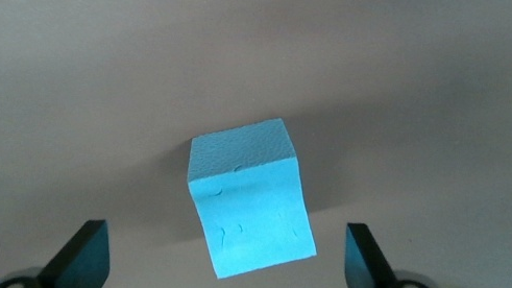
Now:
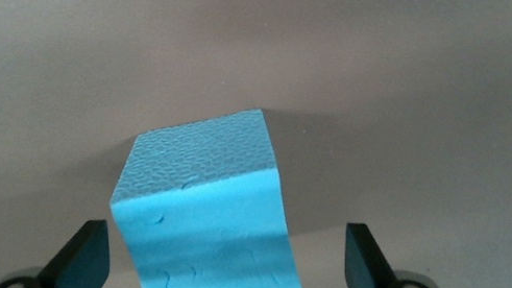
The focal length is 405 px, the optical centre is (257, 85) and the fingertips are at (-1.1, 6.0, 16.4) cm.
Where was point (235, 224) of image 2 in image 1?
[268, 195]
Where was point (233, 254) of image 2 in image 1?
[267, 216]
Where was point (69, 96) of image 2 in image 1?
[143, 110]
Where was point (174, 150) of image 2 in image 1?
[223, 148]
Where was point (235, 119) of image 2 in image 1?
[263, 125]
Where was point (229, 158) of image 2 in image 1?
[263, 151]
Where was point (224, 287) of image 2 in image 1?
[261, 240]
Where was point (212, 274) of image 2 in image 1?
[253, 231]
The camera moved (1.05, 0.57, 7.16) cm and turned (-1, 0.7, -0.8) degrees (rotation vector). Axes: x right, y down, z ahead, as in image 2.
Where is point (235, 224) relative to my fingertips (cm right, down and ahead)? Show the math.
Same point in image 1: (268, 195)
Lens distortion: small
With the camera's turn undone = (268, 195) rotated by (1, -0.7, 0.8) degrees = (262, 188)
Parallax in y = 188 − 224 = -36 px
Pixels from centre = 188 − 85 = 103 px
Depth = (focal length × move down − pixels from centre × move ahead) / parallax = (405 × 0.57 − 103 × 7.16) / (-36) = (230.85 − 737.48) / (-36) = -506.63 / (-36) = 14.1 cm
Right of the camera = (x − centre x) × depth / focal length = (235 − 257) × 14.1 / 405 = -0.8 cm
Down from the camera = (y − centre y) × depth / focal length = (224 − 85) × 14.1 / 405 = 4.8 cm
Offset = (right, down, depth) − fingertips = (-0.8, 4.8, 14.1) − (-1.1, 6.0, 16.4) = (0.3, -1.2, -2.3) cm
Between the fingers? maybe
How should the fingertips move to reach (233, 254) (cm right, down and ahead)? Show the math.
Same point in image 1: (267, 216)
Lens distortion: small
With the camera's turn undone = (267, 216) rotated by (1, -0.7, 0.8) degrees = (260, 208)
Parallax in y = 208 − 254 = -46 px
Pixels from centre = 208 − 85 = 123 px
Depth = (focal length × move down − pixels from centre × move ahead) / parallax = (405 × 0.57 − 123 × 7.16) / (-46) = (230.85 − 880.68) / (-46) = -649.83 / (-46) = 14.1 cm
Right of the camera = (x − centre x) × depth / focal length = (233 − 257) × 14.1 / 405 = -0.8 cm
Down from the camera = (y − centre y) × depth / focal length = (254 − 85) × 14.1 / 405 = 5.9 cm
Offset = (right, down, depth) − fingertips = (-0.8, 5.9, 14.1) − (-1.1, 6.0, 16.4) = (0.3, -0.1, -2.3) cm
Between the fingers? yes
